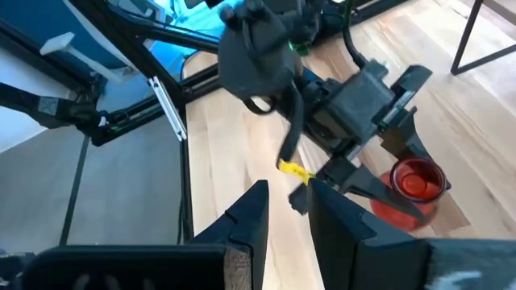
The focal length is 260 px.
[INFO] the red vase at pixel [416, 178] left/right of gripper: Right
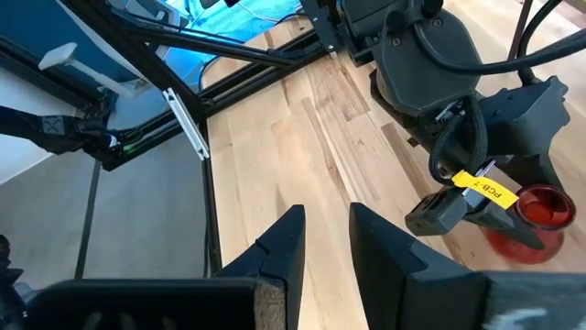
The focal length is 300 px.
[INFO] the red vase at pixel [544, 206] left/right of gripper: Right
